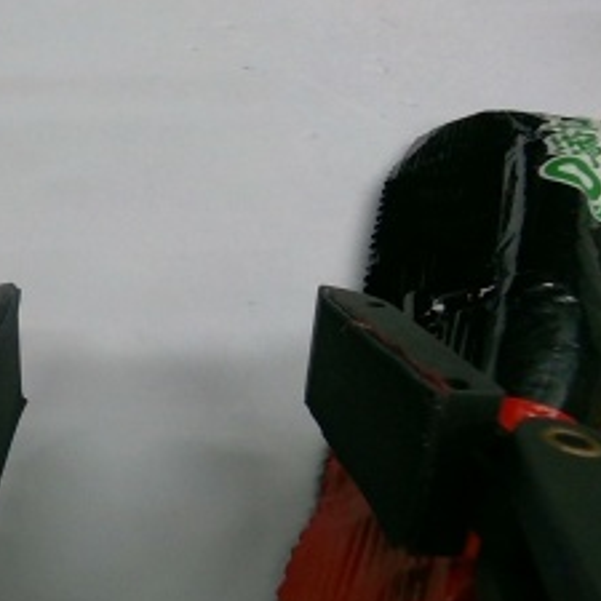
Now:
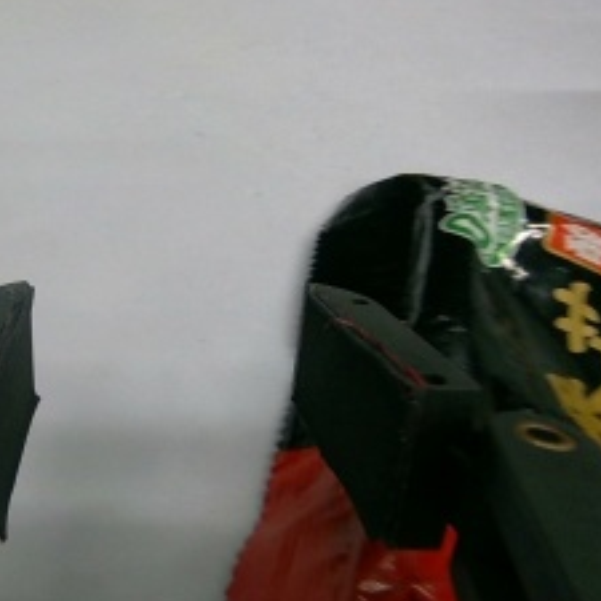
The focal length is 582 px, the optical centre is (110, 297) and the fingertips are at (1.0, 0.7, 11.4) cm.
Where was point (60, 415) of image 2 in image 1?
[91, 384]
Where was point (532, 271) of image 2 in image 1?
out of view
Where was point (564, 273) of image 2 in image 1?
out of view
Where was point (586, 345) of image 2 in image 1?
out of view
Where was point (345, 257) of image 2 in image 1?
[418, 210]
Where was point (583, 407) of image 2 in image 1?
out of view
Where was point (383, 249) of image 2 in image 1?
[465, 201]
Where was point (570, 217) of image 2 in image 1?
out of view
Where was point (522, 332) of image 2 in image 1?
out of view
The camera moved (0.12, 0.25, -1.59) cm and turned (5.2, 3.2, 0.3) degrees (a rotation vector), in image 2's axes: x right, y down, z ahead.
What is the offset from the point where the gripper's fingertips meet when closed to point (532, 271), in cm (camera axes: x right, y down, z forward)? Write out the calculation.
Same point in image 1: out of view, so can't triangulate
Depth by eye ≈ 14.1 cm
Right of the camera ≈ 10.4 cm
Down from the camera ≈ -0.6 cm
From the fingertips = (right, down, depth) - fingertips = (10.4, -0.6, 14.1) - (1.0, 0.7, 11.4) = (9.4, -1.3, 2.7) cm
Between the fingers? no
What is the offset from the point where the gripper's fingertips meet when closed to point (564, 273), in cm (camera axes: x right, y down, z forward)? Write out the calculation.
Same point in image 1: out of view, so can't triangulate
Depth by eye ≈ 14.0 cm
Right of the camera ≈ 11.1 cm
Down from the camera ≈ -0.6 cm
From the fingertips = (right, down, depth) - fingertips = (11.1, -0.6, 14.0) - (1.0, 0.7, 11.4) = (10.1, -1.3, 2.6) cm
Between the fingers? no
